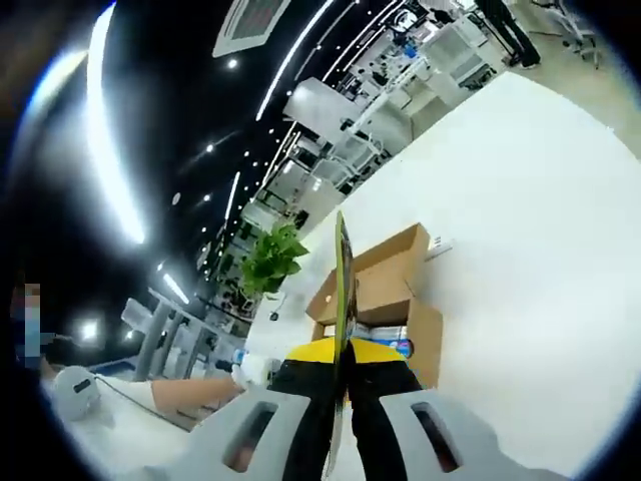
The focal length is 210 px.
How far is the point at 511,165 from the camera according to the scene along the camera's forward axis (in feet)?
1.027

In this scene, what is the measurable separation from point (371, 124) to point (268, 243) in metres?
2.626

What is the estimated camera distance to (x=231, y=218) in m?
5.184

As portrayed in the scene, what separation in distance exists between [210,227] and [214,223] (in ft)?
0.484

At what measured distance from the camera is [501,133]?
0.364 metres

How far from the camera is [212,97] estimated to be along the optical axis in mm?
2138

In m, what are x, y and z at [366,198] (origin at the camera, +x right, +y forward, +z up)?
(0.132, 0.940, 0.207)

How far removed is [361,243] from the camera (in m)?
0.758

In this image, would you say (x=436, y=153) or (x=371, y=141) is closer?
(x=436, y=153)

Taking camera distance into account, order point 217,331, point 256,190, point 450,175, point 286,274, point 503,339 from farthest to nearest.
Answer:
point 256,190
point 217,331
point 286,274
point 450,175
point 503,339

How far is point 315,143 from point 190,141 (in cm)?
366.2

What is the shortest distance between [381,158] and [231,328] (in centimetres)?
465.2

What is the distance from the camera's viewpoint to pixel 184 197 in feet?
9.246

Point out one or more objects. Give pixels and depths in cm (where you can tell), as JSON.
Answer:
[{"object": "thin upright sheet", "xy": [342, 300]}, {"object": "box", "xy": [386, 290], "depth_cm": 36.8}]

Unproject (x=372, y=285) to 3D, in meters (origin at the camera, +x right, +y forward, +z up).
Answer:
(0.072, 0.424, -0.083)

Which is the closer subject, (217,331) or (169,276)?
(217,331)

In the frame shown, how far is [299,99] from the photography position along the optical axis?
4.468m

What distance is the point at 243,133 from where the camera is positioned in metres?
3.646
